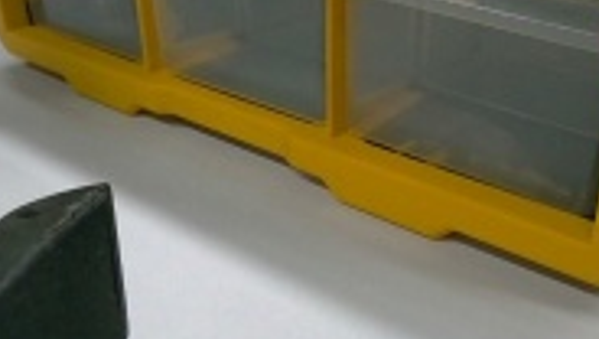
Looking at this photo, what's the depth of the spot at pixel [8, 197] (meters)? 0.319
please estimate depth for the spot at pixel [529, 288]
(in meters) 0.248
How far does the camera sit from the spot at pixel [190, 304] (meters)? 0.250
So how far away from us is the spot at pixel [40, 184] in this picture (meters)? 0.328
